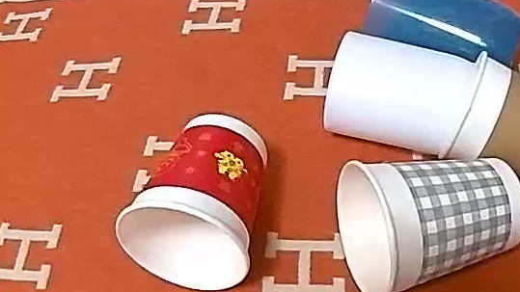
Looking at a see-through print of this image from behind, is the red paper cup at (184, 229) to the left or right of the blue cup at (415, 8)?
right

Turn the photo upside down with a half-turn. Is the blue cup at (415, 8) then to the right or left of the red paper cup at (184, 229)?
left

